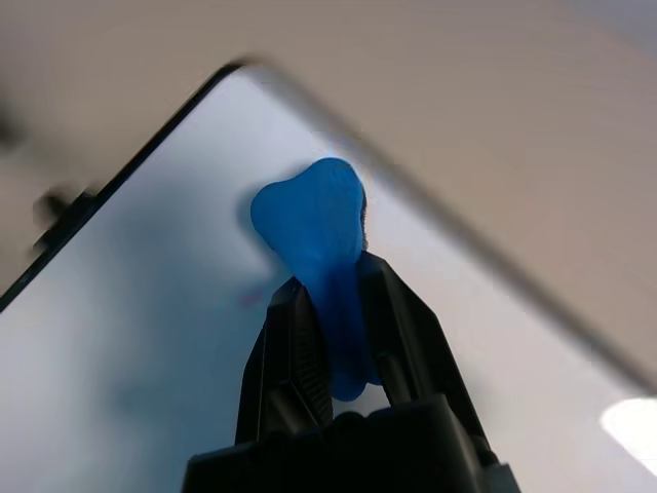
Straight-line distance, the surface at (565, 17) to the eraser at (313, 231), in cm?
around 14.6 centimeters
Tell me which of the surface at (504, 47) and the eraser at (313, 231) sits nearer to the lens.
the eraser at (313, 231)
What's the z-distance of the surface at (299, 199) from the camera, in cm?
around 13.7 centimeters
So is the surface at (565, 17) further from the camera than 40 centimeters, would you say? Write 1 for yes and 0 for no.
0
